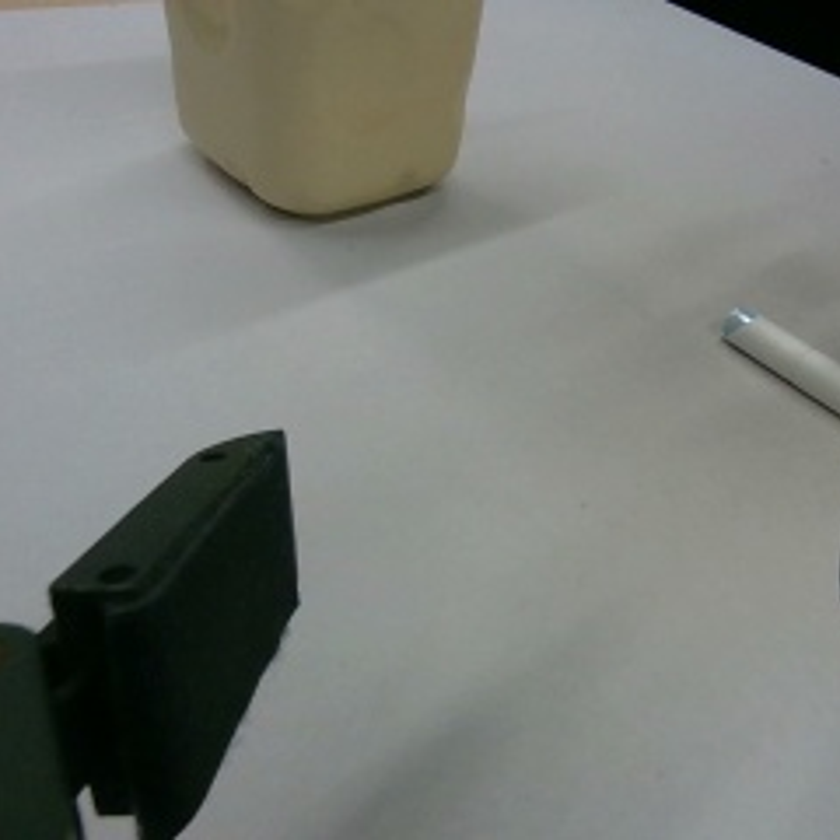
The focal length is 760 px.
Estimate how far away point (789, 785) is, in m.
0.146
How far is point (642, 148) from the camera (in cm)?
36.8
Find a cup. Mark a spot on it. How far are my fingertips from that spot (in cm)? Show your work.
Where the fingertips would meet: at (575, 471), depth ≈ 11.4 cm
Cup: at (327, 92), depth ≈ 22.4 cm
Ahead = object depth − fingertip depth = 22.4 − 11.4 = 11.0 cm
Right of the fingertips ≈ -6.4 cm
Down from the fingertips ≈ -10.5 cm
Straight-line distance = √(ahead² + right² + down²) = √(11.0² + (-6.4)² + (-10.5)²) = 16.5 cm
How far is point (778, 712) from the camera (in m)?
0.158
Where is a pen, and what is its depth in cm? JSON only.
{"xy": [824, 372], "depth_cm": 23.5}
